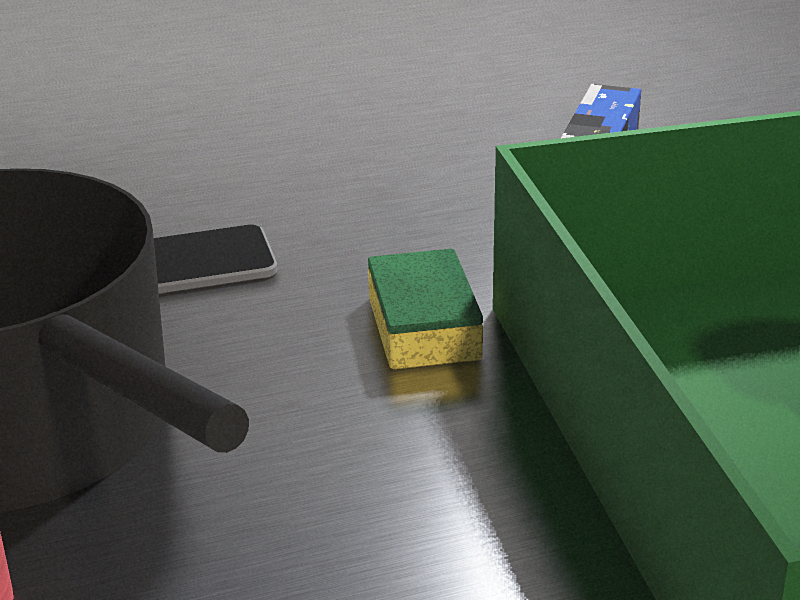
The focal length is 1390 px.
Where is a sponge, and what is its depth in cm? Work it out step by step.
Location: (424, 309)
Edges: (374, 313), (476, 302)
Apparent size = √((476 - 374)² + (313 - 302)²) = 103 px
Physical size ≈ 6.8 cm
Distance = focal length × physical size / apparent size = 1390 × 6.8 / 103 = 91.8 cm
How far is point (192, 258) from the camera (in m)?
0.987
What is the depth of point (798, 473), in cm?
77.4
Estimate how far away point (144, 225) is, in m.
0.818
